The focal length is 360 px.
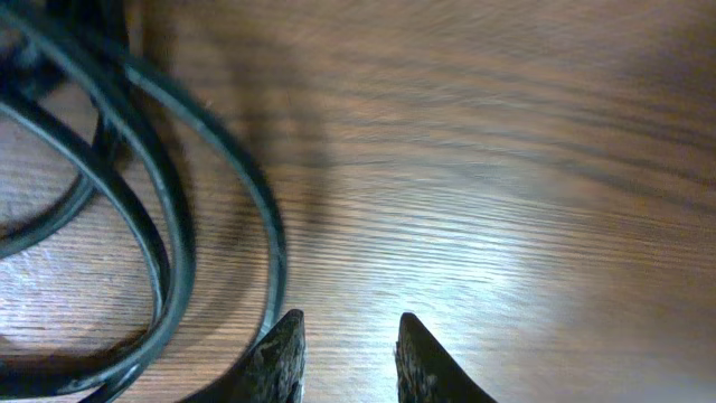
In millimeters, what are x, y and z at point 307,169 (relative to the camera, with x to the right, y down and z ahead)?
(-16, -10, 110)

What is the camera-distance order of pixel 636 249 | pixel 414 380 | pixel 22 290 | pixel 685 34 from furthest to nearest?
pixel 636 249 → pixel 685 34 → pixel 22 290 → pixel 414 380

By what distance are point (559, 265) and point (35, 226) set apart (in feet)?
0.572

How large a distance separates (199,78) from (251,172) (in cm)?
2.8

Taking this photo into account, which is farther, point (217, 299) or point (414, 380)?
point (217, 299)

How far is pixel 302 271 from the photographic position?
120 millimetres

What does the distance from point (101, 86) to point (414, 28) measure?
8.3 cm

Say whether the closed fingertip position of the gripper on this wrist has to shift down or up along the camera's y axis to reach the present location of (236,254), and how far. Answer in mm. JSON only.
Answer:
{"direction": "up", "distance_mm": 17}

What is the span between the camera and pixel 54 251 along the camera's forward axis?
10.2 cm

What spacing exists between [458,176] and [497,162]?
1.5 cm

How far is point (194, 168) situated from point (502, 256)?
11.0cm

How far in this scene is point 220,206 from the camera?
0.108 meters

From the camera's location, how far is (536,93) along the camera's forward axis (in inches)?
4.67

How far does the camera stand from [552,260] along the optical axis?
0.462 ft

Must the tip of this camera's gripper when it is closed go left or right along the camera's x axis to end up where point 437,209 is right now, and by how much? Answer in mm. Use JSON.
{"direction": "right", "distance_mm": 28}

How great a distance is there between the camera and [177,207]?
0.103 m

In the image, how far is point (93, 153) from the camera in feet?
0.298

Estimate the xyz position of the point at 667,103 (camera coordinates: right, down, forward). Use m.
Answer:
(0.112, -0.036, 0.130)

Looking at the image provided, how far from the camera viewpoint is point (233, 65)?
0.098 metres

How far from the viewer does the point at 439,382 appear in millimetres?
61

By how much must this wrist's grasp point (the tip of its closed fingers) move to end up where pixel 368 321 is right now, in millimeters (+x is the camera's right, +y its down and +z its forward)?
(4, 9, 36)

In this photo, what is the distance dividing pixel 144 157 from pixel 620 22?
0.494ft

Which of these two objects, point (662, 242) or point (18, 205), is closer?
point (18, 205)

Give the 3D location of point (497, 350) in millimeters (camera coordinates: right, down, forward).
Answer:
(57, 61, 149)

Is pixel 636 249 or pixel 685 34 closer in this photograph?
pixel 685 34

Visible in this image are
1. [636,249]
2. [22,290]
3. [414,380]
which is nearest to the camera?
[414,380]

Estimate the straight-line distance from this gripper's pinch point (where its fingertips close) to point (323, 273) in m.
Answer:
0.030
